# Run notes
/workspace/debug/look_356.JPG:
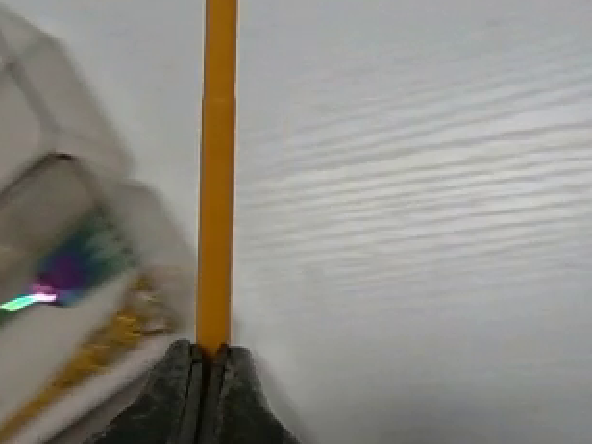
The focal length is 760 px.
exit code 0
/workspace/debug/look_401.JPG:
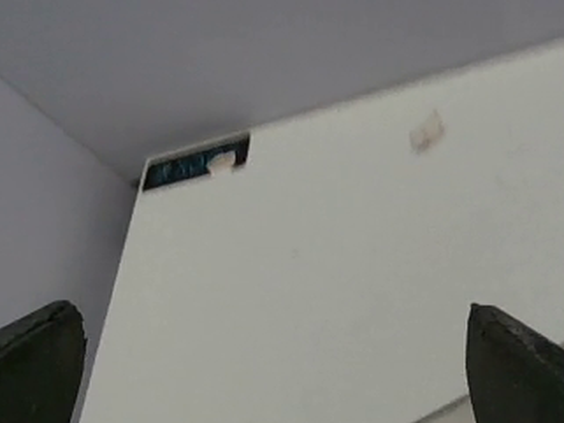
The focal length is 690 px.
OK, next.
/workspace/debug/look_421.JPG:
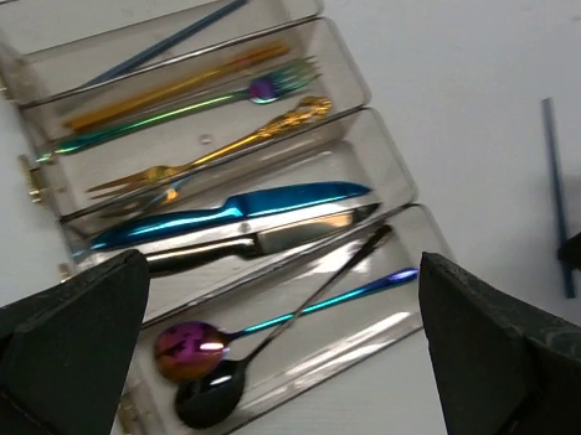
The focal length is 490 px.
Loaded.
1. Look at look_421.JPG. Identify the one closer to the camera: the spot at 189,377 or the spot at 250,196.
spot at 189,377
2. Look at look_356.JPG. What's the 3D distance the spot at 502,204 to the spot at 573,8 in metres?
0.072
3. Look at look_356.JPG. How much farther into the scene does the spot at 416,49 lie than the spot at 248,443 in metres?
0.194
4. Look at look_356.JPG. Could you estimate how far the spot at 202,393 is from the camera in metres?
0.112
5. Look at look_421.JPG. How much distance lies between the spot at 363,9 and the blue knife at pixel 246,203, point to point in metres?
0.219
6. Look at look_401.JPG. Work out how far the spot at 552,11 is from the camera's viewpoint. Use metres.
0.444
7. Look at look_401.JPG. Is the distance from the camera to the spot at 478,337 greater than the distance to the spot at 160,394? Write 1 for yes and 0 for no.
0
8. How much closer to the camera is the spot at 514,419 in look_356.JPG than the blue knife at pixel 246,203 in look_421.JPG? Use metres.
0.113
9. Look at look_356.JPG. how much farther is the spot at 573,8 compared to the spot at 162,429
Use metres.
0.179
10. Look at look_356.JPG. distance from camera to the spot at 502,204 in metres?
0.273
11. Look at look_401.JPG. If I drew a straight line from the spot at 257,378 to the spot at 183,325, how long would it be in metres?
0.084
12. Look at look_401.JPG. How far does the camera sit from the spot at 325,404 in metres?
0.406
